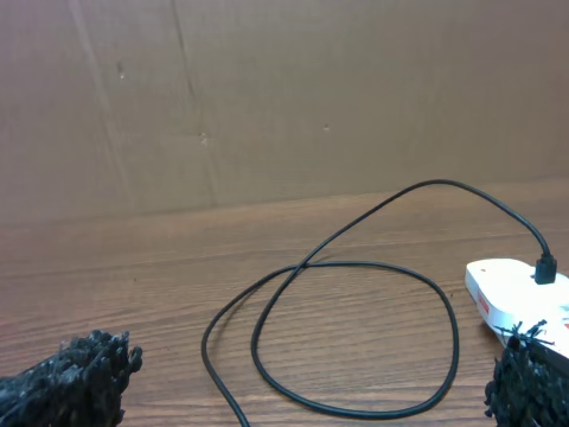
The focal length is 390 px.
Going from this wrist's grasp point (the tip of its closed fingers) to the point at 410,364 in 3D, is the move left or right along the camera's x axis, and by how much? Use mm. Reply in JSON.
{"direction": "right", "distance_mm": 96}

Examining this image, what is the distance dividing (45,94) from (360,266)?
1.743ft

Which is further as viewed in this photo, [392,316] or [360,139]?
[360,139]

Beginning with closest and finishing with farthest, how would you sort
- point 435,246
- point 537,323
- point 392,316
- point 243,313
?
1. point 537,323
2. point 392,316
3. point 243,313
4. point 435,246

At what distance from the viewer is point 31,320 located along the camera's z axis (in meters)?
0.446

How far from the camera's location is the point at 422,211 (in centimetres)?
54.0

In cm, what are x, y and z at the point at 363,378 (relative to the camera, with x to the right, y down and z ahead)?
(6.3, 13.2, 30.3)

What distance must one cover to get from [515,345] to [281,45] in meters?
0.532

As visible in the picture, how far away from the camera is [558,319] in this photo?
0.887ft

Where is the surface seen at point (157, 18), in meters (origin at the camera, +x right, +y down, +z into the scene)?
(-0.175, -0.270, 0.544)

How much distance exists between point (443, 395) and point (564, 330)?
104 mm

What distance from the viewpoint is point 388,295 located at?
1.276ft

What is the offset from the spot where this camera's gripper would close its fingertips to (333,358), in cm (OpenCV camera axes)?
(3.5, 9.0, 23.3)

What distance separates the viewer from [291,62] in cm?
55.0

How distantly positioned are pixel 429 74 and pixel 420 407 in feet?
1.468

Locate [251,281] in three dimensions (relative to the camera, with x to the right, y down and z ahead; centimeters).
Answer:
(-3.6, 7.8, 44.8)

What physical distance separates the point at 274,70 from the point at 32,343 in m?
0.441

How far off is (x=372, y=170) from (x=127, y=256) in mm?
384

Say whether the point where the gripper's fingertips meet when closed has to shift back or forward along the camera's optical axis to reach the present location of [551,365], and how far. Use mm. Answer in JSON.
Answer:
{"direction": "back", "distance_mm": 22}

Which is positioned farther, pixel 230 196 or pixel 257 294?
pixel 230 196

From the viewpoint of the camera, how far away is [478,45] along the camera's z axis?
51.4 cm

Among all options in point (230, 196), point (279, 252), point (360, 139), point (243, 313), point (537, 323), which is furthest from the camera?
point (230, 196)

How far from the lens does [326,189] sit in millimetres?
629

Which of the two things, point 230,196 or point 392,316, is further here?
point 230,196

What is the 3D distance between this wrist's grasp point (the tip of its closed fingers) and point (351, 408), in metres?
0.221

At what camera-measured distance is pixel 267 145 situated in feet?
1.991

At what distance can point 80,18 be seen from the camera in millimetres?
553
